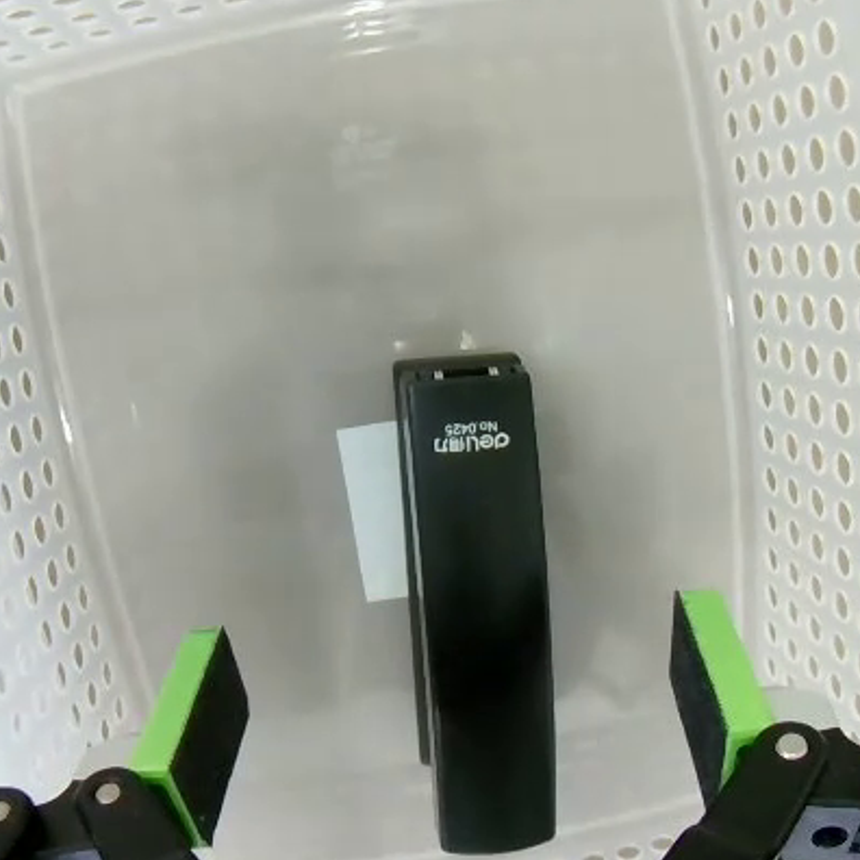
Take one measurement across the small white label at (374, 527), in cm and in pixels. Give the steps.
True size ≈ 5.0 cm
Edge pixels: (366, 426), (381, 601)
Size in pixels = sqrt((381 - 366)^2 + (601 - 426)^2) = 176 px
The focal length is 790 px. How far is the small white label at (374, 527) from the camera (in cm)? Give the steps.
Depth = focal length * true size / size in pixels = 790 * 5.0 / 176 = 22.4 cm
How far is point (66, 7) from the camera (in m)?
0.15
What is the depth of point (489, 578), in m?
0.17
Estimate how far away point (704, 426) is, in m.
0.21
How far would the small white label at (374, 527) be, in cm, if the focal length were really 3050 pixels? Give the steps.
Depth = focal length * true size / size in pixels = 3050 * 5.0 / 176 = 86.6 cm
